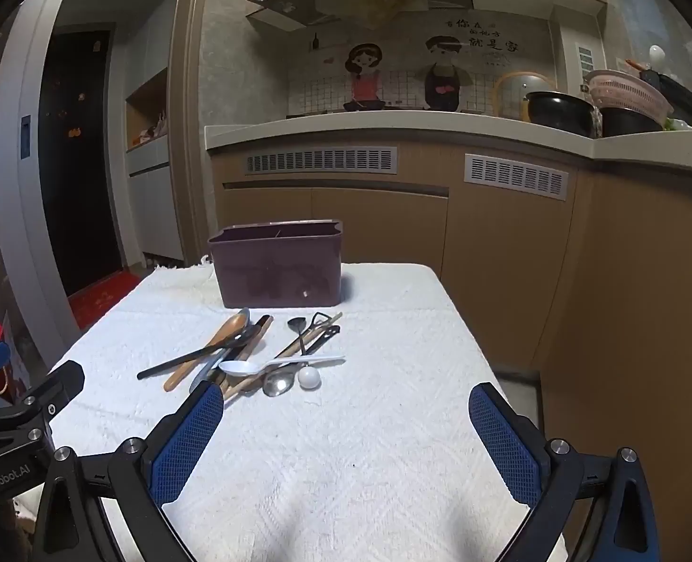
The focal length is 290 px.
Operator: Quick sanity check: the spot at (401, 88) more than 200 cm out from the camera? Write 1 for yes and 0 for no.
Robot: 0
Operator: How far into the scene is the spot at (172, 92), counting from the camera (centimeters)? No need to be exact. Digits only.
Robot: 87
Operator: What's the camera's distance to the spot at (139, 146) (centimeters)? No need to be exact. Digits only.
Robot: 154
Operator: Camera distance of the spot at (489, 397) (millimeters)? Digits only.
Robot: 90
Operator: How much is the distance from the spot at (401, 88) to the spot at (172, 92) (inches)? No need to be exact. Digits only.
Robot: 40
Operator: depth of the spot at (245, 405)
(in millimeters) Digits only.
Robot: 247
